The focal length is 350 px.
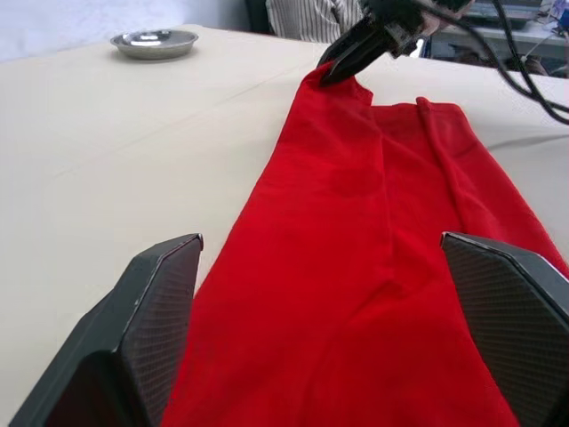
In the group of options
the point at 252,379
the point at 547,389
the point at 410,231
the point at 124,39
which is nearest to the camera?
the point at 547,389

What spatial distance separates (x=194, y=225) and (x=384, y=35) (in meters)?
0.26

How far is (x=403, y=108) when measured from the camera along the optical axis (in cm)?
36.8

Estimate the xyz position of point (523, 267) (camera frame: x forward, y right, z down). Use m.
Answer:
(0.069, 0.048, 0.011)

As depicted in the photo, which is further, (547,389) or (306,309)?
(306,309)

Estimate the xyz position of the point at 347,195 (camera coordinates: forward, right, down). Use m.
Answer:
(0.251, 0.045, -0.013)

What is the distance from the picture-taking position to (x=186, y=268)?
0.288 feet

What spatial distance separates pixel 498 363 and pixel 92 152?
0.34 meters

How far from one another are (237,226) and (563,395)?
183 mm

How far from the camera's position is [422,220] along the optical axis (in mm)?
231

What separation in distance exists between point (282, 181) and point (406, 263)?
11.1 centimetres

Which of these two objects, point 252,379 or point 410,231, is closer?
point 252,379

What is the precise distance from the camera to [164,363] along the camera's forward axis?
0.228 feet

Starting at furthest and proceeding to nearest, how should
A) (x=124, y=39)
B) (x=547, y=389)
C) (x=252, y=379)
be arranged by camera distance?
(x=124, y=39)
(x=252, y=379)
(x=547, y=389)

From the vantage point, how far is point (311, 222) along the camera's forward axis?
0.23 meters

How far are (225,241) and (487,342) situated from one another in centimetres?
16.1

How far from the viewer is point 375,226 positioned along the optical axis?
22.0cm

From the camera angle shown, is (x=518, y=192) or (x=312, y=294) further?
(x=518, y=192)

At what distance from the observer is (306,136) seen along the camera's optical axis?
0.32 meters

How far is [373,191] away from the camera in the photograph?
25.1 cm

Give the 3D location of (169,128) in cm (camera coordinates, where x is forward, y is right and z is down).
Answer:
(35.8, -11.8, -8.7)

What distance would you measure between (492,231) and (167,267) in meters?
0.21

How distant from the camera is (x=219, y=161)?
30.1 centimetres
